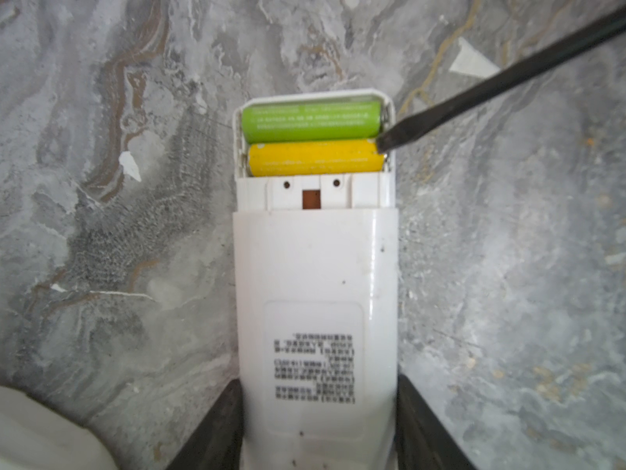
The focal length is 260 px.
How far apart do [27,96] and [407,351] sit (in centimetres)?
18.3

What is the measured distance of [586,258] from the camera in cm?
8.4

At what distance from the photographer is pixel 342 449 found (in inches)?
3.24

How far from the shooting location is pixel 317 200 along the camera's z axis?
8.1 cm

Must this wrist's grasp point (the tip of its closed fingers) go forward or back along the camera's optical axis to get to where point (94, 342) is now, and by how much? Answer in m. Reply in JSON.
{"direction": "forward", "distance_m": 0.023}

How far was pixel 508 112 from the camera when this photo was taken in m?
0.086

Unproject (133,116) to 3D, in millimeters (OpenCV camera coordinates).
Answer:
(-72, -44, 108)

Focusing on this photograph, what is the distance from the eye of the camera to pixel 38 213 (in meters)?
0.117

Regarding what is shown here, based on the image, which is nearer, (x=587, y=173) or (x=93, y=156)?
(x=587, y=173)

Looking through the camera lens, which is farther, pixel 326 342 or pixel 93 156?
pixel 93 156

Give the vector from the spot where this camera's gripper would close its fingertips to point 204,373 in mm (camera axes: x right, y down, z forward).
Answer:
(-45, 0, 15)

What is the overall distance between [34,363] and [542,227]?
0.215 meters

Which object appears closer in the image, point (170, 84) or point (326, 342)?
point (326, 342)

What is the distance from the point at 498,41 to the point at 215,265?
12.2cm

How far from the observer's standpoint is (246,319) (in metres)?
0.084

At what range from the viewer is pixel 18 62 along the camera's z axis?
0.378ft

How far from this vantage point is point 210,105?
10.2cm

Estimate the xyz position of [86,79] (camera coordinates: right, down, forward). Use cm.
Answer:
(-9.2, -5.9, 11.0)

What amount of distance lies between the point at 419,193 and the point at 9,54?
177 millimetres

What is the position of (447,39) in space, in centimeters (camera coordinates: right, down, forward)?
(4.4, -6.0, 8.8)

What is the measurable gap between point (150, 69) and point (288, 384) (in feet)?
0.396

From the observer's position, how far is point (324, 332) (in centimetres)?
8.0

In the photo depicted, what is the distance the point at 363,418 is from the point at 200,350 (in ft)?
0.223

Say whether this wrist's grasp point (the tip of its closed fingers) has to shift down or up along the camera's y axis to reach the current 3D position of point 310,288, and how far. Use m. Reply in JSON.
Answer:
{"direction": "up", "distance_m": 0.038}

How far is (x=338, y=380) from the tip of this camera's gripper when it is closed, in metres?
0.018
